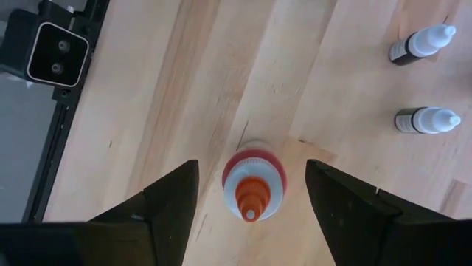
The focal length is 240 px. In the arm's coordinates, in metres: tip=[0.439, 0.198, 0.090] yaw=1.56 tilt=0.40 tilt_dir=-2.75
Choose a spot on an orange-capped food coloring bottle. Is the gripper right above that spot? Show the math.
Orange-capped food coloring bottle: pixel (252, 185)
Going straight down, the gripper lands at: (258, 172)
Offset right in the picture ≈ -0.001 m
Offset up in the picture ≈ -0.004 m
Picture right, in the arm's axes = (cos(yaw), sin(yaw)) = (cos(1.56), sin(1.56)) = (0.011, 1.000)
Picture up, in the arm's axes = (-sin(yaw), cos(yaw)) = (-1.000, 0.011)
Move = offset right * picture right + offset up * picture up = -0.001 * (0.011, 1.000) + (-0.004) * (-1.000, 0.011) = (0.004, -0.001) m
New position = tip + move = (0.439, 0.198) + (0.004, -0.001) = (0.443, 0.197) m
Length of the move = sqrt(0.004^2 + (-0.001)^2) = 0.004 m
Lined up (within 0.02 m)? 0.004 < 0.02, so yes
